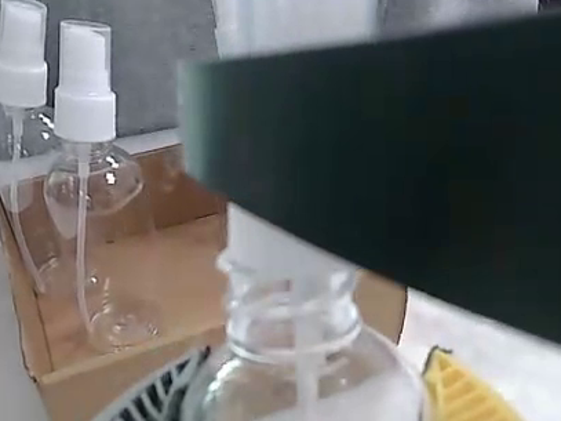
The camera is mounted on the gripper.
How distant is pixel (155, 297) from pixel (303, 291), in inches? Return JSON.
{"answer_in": 11.1}
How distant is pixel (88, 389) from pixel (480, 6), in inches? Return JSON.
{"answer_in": 16.6}
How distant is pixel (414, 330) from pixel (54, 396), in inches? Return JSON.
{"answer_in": 6.9}
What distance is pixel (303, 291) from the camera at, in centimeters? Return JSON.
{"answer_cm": 9.3}
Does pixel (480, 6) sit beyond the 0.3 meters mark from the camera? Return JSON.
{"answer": true}
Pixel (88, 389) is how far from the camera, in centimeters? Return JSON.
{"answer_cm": 23.7}
